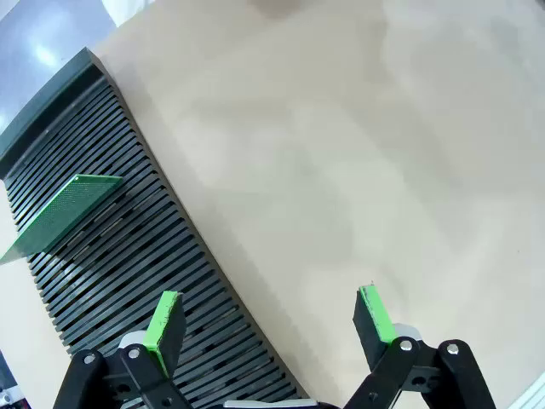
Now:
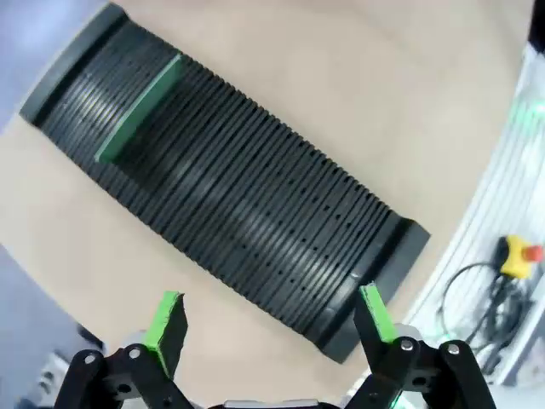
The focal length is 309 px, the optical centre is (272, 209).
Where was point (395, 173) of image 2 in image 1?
hidden
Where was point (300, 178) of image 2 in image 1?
[224, 367]
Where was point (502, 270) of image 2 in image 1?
out of view
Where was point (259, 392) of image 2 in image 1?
out of view
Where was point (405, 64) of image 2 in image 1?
[470, 224]
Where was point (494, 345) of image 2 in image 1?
out of view
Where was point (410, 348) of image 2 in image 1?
on the gripper
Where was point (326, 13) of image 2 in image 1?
[374, 113]
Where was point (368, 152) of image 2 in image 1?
[349, 353]
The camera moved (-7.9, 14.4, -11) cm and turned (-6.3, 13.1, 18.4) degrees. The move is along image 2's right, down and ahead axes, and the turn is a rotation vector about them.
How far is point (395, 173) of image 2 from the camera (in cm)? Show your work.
In image 1: hidden, so can't triangulate
Estimated depth ~ 36.5 cm
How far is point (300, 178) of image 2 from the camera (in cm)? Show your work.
In image 1: (224, 367)
Lens distortion: too large to triangulate
Estimated depth ~ 32.7 cm
